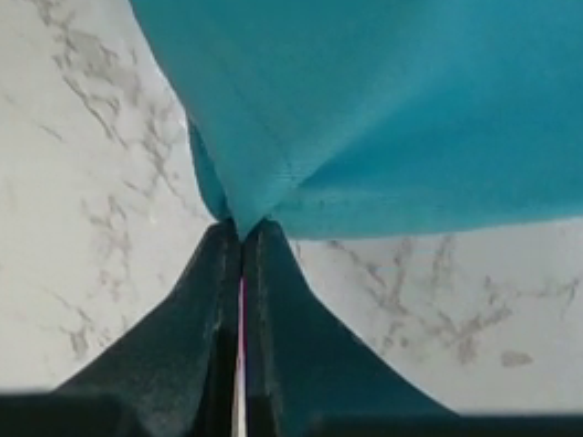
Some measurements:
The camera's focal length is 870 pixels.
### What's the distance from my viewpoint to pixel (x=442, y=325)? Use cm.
28.8 centimeters

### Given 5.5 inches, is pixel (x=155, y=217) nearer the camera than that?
Nope

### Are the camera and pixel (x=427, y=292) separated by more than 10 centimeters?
Yep

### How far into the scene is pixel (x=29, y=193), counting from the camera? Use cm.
25.7 centimeters

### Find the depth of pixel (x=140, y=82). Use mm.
243 millimeters

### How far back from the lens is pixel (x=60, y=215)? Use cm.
26.1 centimeters

